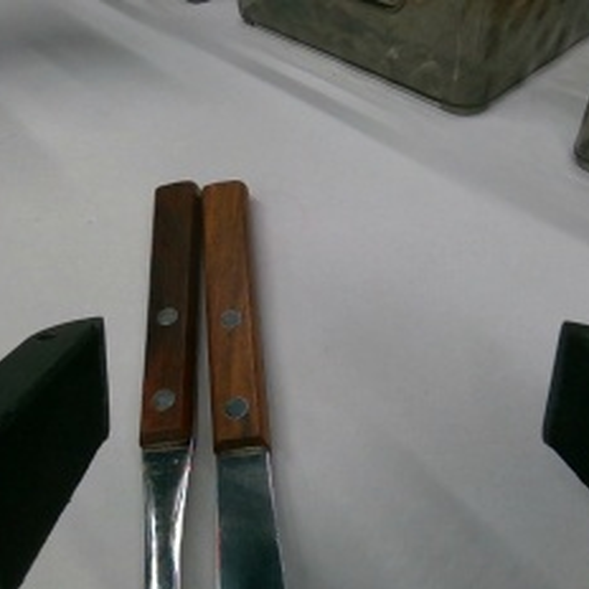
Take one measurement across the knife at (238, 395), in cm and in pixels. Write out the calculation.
Physical size ≈ 1.3 cm
Edges: (212, 397), (265, 395)
Size in the image = √((265 − 212)² + (397 − 395)²) = 53 px
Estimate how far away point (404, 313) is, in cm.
15.6
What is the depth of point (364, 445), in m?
0.133
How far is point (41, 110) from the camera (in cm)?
25.9
